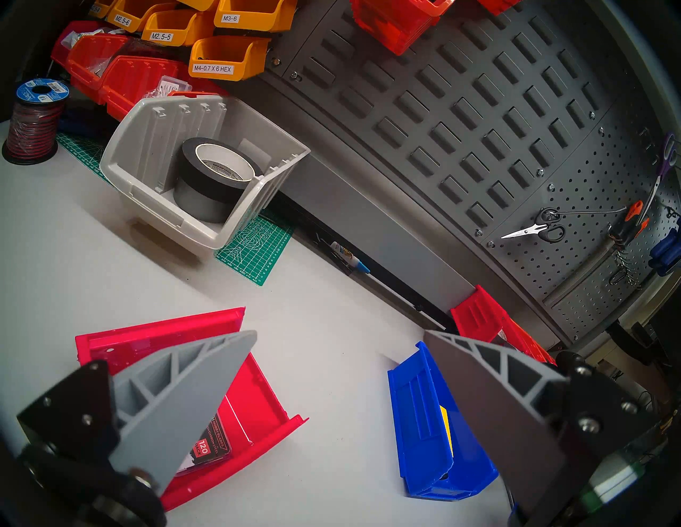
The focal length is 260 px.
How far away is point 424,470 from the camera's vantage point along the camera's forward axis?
255mm

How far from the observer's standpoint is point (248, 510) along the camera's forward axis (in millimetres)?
165

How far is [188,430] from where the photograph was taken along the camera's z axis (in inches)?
2.61

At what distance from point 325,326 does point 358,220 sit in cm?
19.1

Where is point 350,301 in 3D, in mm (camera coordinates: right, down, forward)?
(22, 70, 482)

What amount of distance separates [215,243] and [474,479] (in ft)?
1.373

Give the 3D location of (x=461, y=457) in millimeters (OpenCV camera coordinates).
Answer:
(168, 268, 315)

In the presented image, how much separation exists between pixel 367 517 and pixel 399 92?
54.4cm

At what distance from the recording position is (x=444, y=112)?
14.98 inches

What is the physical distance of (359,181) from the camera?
0.453 meters

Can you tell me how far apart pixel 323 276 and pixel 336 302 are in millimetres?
59

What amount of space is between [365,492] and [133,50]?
61.3 centimetres

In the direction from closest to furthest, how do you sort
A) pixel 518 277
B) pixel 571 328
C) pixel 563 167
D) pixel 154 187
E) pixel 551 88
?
pixel 154 187, pixel 551 88, pixel 563 167, pixel 518 277, pixel 571 328

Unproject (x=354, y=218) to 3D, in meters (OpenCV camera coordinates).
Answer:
(0.027, -0.081, 0.451)

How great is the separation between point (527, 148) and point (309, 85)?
0.377 meters

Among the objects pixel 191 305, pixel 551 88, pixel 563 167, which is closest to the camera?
pixel 191 305

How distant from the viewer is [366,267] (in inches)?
23.45

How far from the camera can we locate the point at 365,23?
30.6cm

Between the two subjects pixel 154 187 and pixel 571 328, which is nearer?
pixel 154 187

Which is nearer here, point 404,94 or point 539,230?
point 404,94

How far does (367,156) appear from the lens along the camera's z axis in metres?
0.427

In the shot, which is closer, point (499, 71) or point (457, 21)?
point (457, 21)

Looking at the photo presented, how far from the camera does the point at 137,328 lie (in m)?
0.149
